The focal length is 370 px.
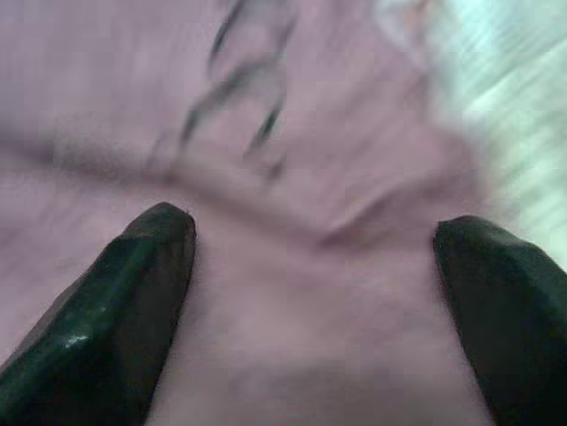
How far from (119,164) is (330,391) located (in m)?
0.080

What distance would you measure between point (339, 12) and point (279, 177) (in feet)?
0.224

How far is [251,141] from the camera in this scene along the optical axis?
4.46 inches

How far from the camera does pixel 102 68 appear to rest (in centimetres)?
11.7

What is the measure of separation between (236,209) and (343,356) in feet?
0.157

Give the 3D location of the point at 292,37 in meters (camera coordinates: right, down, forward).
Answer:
(0.003, -0.061, 0.128)

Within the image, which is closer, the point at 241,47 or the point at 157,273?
the point at 157,273

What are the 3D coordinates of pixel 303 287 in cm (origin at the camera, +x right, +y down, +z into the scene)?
(0.5, 2.0, 9.9)

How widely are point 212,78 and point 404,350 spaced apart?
9.7 cm

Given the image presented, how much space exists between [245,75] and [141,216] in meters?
0.061

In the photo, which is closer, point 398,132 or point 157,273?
point 157,273

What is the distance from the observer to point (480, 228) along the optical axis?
0.086m

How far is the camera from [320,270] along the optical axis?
0.333 ft

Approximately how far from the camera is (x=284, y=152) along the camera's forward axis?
11.5 cm

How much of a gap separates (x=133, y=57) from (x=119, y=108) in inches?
0.88

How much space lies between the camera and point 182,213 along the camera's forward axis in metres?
0.090

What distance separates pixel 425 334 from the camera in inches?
3.58

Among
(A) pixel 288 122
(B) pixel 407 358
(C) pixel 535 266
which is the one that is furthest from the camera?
(A) pixel 288 122

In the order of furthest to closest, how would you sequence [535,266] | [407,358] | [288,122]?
[288,122]
[407,358]
[535,266]

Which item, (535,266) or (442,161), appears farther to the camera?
(442,161)

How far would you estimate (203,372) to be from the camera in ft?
0.277

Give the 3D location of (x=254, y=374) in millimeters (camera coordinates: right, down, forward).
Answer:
(-7, 37, 86)

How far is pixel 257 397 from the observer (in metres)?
0.082
